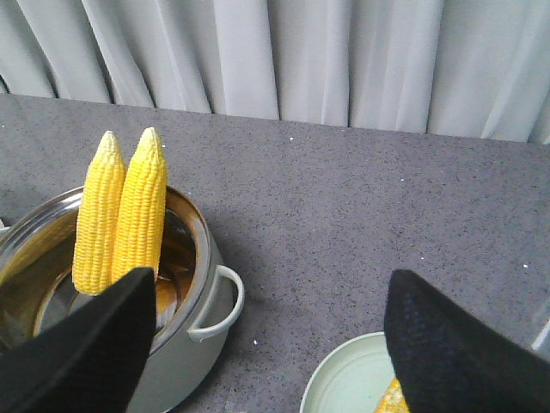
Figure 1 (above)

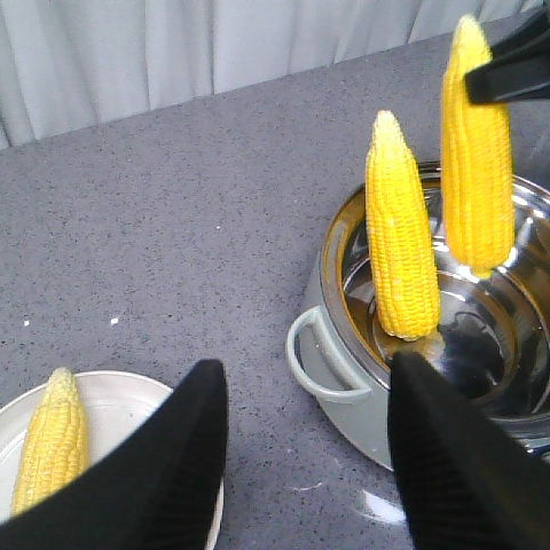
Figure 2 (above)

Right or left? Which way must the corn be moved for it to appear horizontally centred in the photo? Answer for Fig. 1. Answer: right
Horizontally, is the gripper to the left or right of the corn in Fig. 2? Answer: right
